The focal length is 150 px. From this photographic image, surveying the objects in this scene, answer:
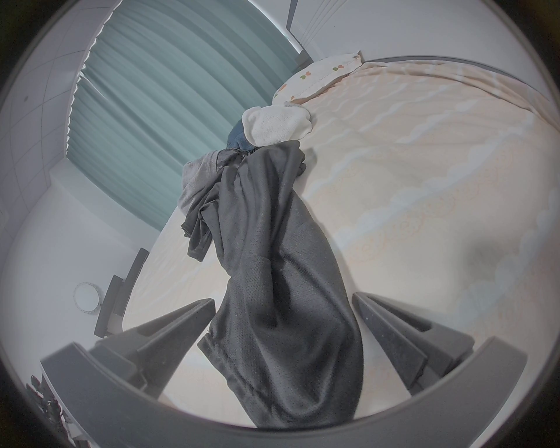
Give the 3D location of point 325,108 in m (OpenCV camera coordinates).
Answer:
(0.115, -0.284, 0.308)

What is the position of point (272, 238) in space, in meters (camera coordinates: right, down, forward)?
(-0.006, 0.013, 0.136)

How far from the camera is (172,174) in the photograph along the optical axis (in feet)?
5.427

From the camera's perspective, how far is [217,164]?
411 millimetres

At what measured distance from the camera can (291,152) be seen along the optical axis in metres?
0.189

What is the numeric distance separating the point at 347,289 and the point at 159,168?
230.6 centimetres

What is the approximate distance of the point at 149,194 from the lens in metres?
1.859

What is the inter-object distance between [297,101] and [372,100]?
37.4cm

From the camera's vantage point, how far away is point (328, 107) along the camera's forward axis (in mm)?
307

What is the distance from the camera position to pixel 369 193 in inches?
4.51

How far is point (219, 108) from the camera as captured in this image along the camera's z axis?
3.852ft

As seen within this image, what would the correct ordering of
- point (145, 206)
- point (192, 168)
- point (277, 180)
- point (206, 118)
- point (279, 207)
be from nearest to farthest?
point (279, 207) → point (277, 180) → point (192, 168) → point (206, 118) → point (145, 206)

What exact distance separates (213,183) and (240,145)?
139 mm

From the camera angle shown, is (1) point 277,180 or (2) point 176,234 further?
(2) point 176,234

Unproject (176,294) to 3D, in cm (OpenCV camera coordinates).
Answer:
(-21.7, 14.8, 26.4)

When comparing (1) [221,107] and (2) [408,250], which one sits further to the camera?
(1) [221,107]

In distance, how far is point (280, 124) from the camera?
0.280 meters

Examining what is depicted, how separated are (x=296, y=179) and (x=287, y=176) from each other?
0.095 feet

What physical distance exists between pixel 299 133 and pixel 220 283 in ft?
1.018

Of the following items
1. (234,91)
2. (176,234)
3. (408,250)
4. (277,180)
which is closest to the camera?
(408,250)

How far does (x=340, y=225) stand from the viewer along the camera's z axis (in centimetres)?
11.8

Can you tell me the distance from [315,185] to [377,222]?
0.289 ft

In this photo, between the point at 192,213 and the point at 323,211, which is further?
the point at 192,213
